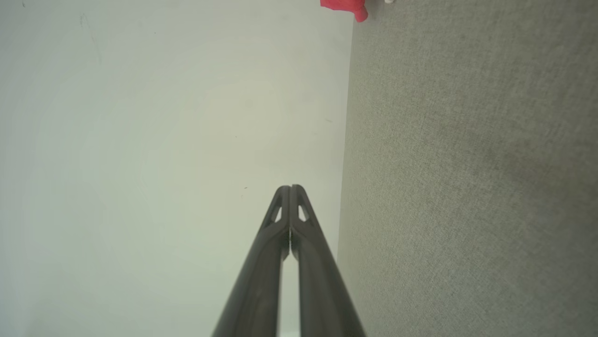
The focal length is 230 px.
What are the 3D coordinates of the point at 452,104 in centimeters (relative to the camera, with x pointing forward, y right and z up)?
(16.7, 11.2, 6.0)

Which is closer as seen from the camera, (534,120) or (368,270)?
(534,120)

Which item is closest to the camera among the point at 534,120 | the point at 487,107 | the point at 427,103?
the point at 534,120

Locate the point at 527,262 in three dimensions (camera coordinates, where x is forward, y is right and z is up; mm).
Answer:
(121, 126, -42)

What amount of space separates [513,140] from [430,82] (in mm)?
90

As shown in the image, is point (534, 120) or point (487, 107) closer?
point (534, 120)

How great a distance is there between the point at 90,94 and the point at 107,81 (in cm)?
4.8

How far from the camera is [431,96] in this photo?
0.190 meters

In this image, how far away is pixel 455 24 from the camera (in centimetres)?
15.8

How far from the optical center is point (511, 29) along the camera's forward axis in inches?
4.69

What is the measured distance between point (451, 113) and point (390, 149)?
0.327ft

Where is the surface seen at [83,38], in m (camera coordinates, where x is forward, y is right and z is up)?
(0.408, -0.408, 0.277)

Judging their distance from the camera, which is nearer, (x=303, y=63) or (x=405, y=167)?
(x=405, y=167)

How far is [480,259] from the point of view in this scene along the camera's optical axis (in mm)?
151

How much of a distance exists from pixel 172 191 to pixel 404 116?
0.519 meters

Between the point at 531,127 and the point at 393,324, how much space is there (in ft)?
0.863

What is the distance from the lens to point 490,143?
139mm

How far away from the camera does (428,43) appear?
0.621 ft

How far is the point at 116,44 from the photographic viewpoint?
42.1 centimetres

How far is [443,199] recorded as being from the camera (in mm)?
183

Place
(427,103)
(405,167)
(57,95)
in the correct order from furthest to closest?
(57,95) → (405,167) → (427,103)

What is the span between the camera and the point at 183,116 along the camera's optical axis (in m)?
0.484

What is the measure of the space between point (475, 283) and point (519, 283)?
0.104 feet
